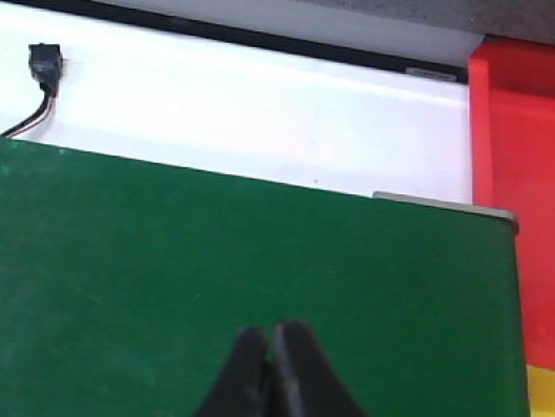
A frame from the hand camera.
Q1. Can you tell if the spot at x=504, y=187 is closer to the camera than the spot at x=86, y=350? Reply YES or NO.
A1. NO

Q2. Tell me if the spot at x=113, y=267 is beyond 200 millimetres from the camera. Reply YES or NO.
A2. YES

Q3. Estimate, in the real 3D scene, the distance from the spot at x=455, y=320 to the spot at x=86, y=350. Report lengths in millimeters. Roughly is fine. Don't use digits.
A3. One hundred seventy-two millimetres

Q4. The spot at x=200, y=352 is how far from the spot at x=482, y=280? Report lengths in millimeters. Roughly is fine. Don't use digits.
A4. One hundred forty-four millimetres

